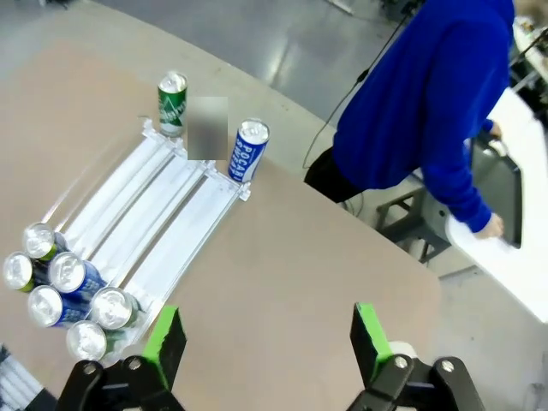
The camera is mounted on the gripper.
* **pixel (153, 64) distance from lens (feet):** 6
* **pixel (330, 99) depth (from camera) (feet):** 6
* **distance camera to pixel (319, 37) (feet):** 7
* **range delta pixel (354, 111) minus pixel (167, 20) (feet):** -4
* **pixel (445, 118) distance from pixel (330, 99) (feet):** 5
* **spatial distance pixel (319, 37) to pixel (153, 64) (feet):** 4
